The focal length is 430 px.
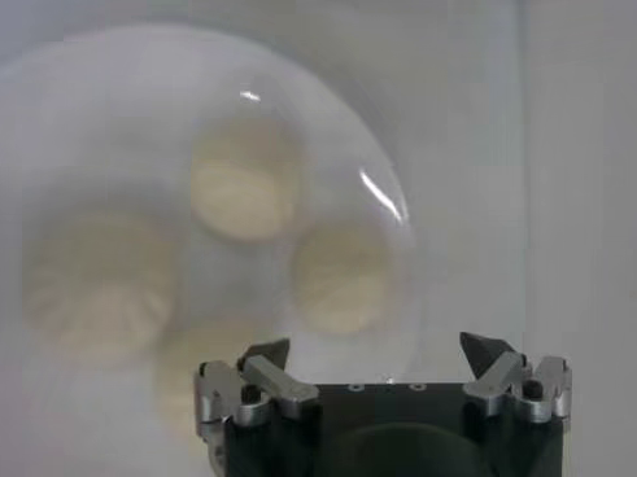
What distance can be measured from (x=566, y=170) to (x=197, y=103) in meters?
0.36

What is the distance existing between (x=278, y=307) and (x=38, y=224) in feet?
0.49

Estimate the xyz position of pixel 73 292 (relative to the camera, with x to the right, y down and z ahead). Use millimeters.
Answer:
(-137, 30, 251)

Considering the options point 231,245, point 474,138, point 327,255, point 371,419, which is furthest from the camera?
point 474,138

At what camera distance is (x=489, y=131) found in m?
0.44

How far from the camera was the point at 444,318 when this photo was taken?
38.4cm

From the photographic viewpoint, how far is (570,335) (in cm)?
41.1

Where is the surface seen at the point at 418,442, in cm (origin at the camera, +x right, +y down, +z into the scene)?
(3.1, 6.4, 13.0)

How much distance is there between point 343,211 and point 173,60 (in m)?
0.15

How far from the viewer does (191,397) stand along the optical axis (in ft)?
0.91

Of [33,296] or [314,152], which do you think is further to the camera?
[314,152]

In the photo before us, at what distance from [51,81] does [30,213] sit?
0.07 meters

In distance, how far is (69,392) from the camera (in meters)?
0.25

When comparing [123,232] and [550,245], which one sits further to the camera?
[550,245]

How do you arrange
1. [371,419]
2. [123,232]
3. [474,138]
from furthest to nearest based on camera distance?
[474,138] → [123,232] → [371,419]

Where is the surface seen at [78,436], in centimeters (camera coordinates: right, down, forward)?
(-13.2, 11.0, 24.5)

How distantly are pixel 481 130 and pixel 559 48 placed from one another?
132 millimetres

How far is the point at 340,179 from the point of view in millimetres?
330

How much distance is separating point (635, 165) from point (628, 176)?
0.038ft

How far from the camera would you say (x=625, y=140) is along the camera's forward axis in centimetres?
37.6

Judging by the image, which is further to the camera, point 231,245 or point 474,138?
point 474,138

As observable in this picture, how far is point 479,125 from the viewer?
0.43 m

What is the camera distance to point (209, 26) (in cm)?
30.8
